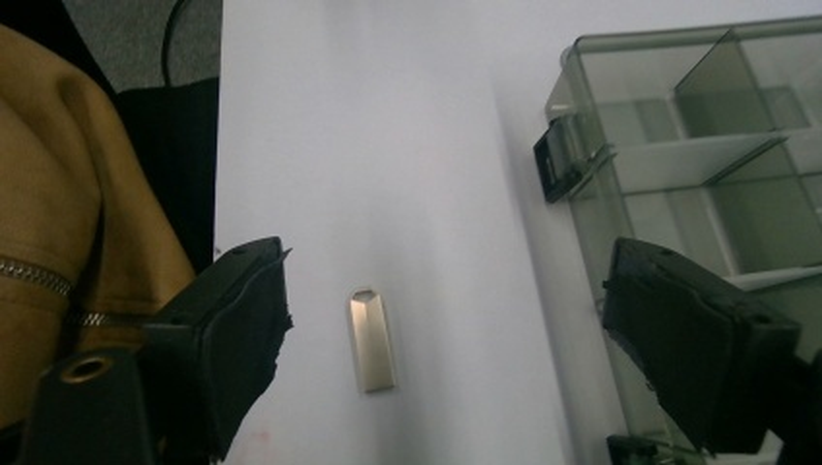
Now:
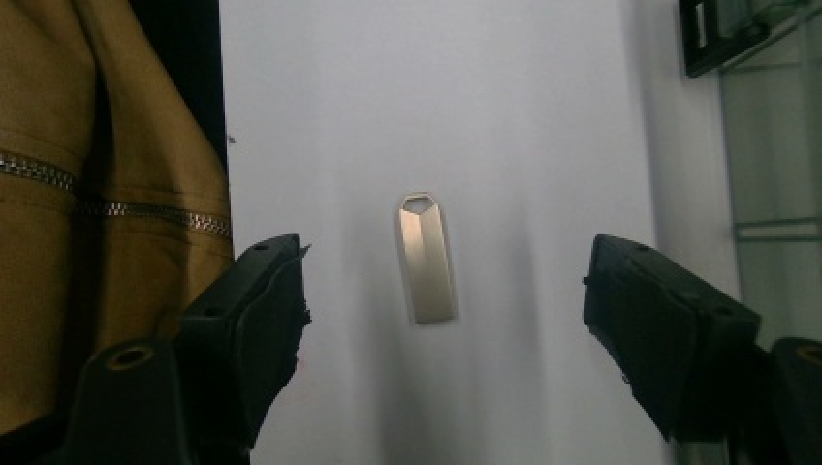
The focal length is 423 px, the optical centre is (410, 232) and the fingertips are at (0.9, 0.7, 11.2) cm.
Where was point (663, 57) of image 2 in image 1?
[532, 189]
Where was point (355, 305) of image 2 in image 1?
[313, 380]
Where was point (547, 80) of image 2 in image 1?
[456, 205]
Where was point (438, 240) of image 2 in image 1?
[380, 322]
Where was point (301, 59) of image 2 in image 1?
[277, 192]
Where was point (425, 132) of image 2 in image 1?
[369, 242]
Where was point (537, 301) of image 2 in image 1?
[461, 369]
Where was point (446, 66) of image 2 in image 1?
[384, 196]
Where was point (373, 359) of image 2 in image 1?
[327, 428]
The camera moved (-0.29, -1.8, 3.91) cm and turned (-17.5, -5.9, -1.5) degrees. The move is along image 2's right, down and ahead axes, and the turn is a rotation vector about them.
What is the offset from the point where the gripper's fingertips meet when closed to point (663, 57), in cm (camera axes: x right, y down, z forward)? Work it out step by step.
Match in image 1: (532, 189)
Lens distortion: small
With the camera's turn undone = (532, 189) rotated by (17.5, 5.9, 1.5) degrees = (597, 50)
Disparity in x = 597 - 663 = -66 px
Pixels from centre = 597 - 410 = 187 px
Depth = (focal length * move right - pixels from centre * move ahead) / disparity = (423 * (-0.29) - 187 * 3.91) / (-66) = (-122.67 - 731.17) / (-66) = -853.84 / (-66) = 12.9 cm
Right of the camera = (x - centre x) * depth / focal length = (663 - 410) * 12.9 / 423 = 7.7 cm
Down from the camera = (y - centre y) * depth / focal length = (57 - 232) * 12.9 / 423 = -5.3 cm
From the fingertips = (right, down, depth) - fingertips = (7.7, -5.3, 12.9) - (0.9, 0.7, 11.2) = (6.8, -6.0, 1.7) cm
Between the fingers? no
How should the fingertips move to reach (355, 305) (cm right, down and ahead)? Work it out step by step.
Match in image 1: (313, 380)
Lens distortion: small
With the camera's turn undone = (313, 380) rotated by (17.5, 5.9, 1.5) degrees = (360, 242)
Disparity in y = 242 - 305 = -63 px
Pixels from centre = 242 - 232 = 10 px
Depth = (focal length * move down - pixels from centre * move ahead) / disparity = (423 * (-1.8) - 10 * 3.91) / (-63) = (-761.4 - 39.1) / (-63) = -800.5 / (-63) = 12.7 cm
Right of the camera = (x - centre x) * depth / focal length = (355 - 410) * 12.7 / 423 = -1.7 cm
Down from the camera = (y - centre y) * depth / focal length = (305 - 232) * 12.7 / 423 = 2.2 cm
From the fingertips = (right, down, depth) - fingertips = (-1.7, 2.2, 12.7) - (0.9, 0.7, 11.2) = (-2.6, 1.5, 1.5) cm
Between the fingers? no
